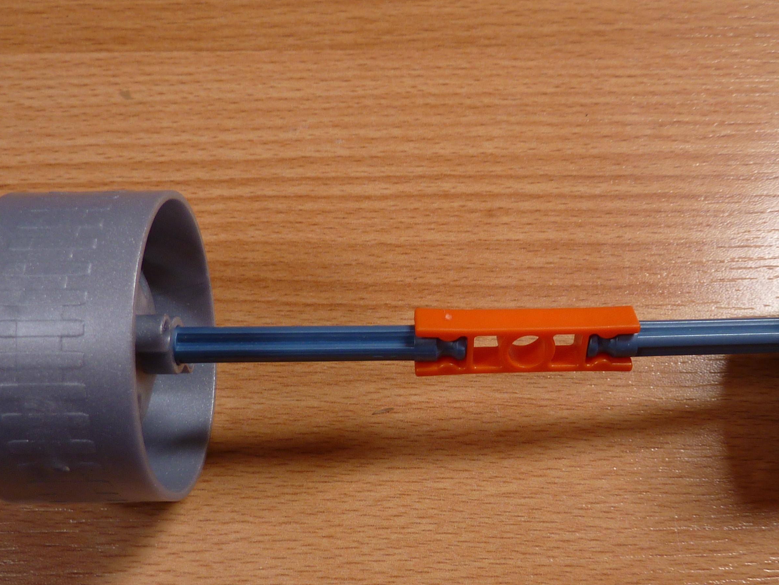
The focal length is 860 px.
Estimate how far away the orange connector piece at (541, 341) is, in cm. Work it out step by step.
Endpoints: (415, 334), (638, 331)
Actual size ≈ 3.8 cm
Apparent size = √((638 - 415)² + (334 - 331)²) = 223 px
Depth = focal length · actual size / apparent size = 860 · 3.8 / 223 = 14.7 cm
